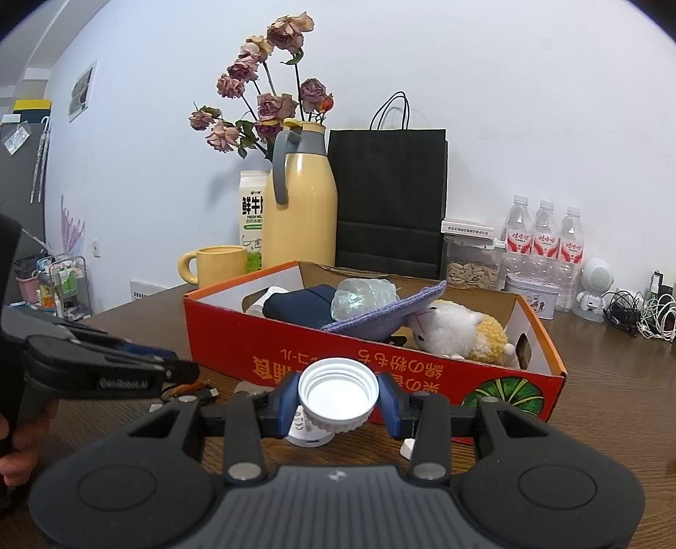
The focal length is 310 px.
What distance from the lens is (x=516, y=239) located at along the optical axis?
56.2 centimetres

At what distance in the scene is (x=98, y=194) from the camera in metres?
1.169

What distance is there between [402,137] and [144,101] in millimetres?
1129

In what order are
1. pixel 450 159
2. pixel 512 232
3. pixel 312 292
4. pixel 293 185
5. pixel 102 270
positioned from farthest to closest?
pixel 102 270 → pixel 450 159 → pixel 512 232 → pixel 293 185 → pixel 312 292

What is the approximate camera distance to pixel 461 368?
189 mm

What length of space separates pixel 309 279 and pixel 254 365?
23.7cm

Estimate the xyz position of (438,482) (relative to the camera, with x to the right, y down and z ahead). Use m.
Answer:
(0.020, 0.035, 0.052)

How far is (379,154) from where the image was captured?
1.896ft

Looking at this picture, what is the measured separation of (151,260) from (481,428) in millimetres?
1304

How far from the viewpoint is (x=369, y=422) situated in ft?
0.765

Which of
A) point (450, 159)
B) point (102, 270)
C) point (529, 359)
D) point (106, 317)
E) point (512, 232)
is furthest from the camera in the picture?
point (102, 270)

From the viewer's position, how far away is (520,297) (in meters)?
0.352

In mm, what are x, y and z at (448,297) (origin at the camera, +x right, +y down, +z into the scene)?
(146, -9, 402)

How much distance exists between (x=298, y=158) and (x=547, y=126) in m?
0.555

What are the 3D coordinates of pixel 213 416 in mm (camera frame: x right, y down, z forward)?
(-39, 35, 88)

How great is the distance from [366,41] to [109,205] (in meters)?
1.295

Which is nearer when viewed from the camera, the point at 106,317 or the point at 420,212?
the point at 106,317

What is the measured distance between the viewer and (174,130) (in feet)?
2.905

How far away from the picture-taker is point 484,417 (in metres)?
0.077

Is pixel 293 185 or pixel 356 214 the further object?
pixel 356 214

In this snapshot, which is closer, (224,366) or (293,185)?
(224,366)

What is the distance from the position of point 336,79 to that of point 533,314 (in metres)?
0.723

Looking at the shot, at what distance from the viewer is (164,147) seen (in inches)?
36.32
